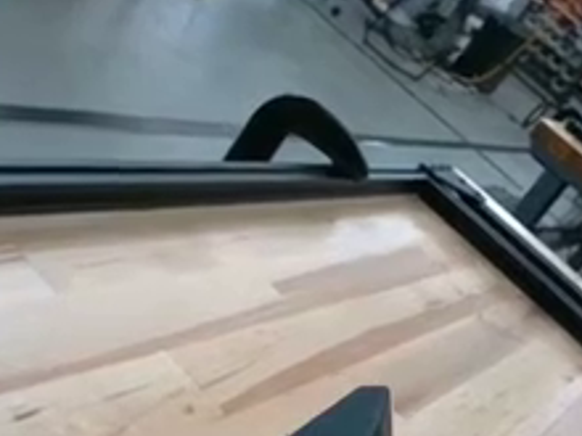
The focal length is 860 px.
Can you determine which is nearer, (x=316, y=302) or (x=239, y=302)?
(x=239, y=302)

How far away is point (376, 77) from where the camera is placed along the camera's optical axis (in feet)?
16.793

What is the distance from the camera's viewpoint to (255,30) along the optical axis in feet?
14.906

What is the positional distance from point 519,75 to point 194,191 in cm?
493.0

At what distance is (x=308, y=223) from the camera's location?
622 mm

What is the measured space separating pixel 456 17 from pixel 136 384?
5.030 metres

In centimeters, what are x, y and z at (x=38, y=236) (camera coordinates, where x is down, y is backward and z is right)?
(1.0, -43.6, -11.6)

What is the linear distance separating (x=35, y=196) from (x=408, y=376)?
0.229 meters

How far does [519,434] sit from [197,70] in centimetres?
319.4

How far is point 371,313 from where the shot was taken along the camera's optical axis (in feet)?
1.837

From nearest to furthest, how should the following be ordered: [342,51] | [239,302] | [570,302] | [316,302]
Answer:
1. [239,302]
2. [316,302]
3. [570,302]
4. [342,51]

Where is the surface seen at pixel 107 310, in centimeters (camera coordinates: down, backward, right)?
(4.3, -41.5, -8.2)

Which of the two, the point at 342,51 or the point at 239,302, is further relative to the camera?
the point at 342,51

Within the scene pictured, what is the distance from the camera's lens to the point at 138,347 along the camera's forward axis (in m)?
0.404

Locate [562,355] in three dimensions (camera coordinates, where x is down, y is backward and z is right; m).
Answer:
(0.115, -0.688, 0.227)

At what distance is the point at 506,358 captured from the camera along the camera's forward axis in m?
0.619

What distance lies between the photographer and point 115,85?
3.039 meters

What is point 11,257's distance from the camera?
16.15 inches

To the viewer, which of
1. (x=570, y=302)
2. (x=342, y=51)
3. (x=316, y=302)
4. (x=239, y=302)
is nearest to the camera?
(x=239, y=302)

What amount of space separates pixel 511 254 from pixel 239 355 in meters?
0.412

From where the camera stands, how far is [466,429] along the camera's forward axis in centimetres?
49.9

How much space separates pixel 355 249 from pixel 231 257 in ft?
0.450
